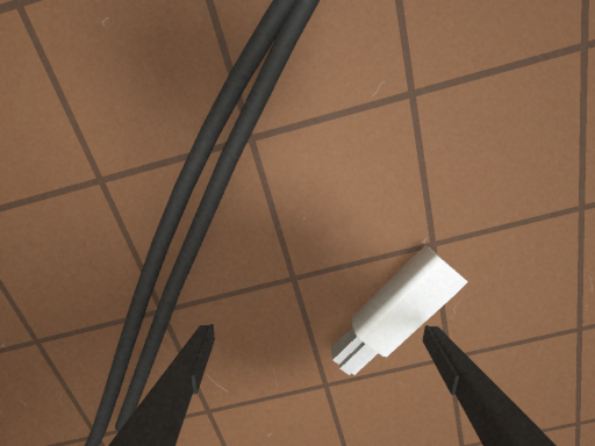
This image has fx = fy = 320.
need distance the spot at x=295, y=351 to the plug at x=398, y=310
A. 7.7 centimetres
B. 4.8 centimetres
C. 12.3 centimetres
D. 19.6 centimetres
B
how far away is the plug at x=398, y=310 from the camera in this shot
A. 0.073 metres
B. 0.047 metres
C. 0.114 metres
C
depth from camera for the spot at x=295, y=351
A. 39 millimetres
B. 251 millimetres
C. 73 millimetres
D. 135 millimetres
D
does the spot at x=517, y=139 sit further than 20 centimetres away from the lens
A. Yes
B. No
B
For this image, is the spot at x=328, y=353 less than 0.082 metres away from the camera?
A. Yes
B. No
B
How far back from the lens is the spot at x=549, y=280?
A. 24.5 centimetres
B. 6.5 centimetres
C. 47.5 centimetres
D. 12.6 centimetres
D
